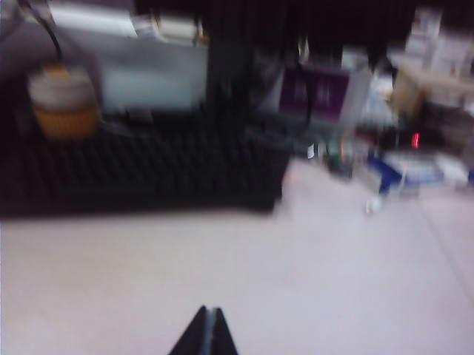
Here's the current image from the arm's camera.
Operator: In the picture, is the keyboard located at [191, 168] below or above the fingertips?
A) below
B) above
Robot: B
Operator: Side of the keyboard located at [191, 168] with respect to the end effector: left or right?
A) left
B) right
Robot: A
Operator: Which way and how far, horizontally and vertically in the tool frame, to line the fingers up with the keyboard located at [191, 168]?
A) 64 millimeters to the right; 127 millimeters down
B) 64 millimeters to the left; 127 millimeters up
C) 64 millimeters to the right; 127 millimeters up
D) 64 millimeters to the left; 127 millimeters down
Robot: D
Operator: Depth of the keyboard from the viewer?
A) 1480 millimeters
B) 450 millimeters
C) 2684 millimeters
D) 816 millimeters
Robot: B
